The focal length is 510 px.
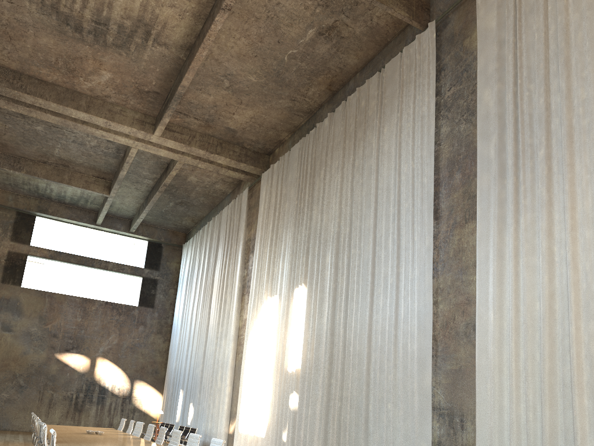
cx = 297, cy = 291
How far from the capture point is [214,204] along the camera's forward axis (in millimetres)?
20376

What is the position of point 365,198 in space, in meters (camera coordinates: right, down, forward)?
(1.40, -1.90, 10.38)

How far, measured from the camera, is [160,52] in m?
11.9

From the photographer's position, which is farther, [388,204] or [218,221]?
[218,221]

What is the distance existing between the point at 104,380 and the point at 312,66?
15703mm

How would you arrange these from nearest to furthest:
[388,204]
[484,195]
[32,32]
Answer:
[484,195] → [388,204] → [32,32]

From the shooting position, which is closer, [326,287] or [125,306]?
[326,287]

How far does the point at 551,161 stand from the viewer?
666 cm

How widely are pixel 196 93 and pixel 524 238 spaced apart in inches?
385

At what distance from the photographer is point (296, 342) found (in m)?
12.0

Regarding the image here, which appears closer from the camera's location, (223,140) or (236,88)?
(236,88)

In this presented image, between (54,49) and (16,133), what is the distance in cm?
516

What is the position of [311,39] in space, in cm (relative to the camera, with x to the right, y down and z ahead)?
(32, -550, 1113)

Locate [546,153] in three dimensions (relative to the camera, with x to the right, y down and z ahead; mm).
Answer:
(3260, -1809, 6670)

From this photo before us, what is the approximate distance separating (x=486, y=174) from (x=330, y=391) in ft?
16.7

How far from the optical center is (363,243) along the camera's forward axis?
400 inches

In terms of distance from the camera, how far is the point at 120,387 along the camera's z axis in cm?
2185

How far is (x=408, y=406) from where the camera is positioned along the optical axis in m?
8.19

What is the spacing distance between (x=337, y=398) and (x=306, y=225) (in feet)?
15.2

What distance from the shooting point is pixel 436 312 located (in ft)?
27.0

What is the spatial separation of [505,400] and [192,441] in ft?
14.1

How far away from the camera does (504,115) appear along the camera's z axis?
24.8 ft

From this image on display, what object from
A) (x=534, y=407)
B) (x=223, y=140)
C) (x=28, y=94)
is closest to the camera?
(x=534, y=407)
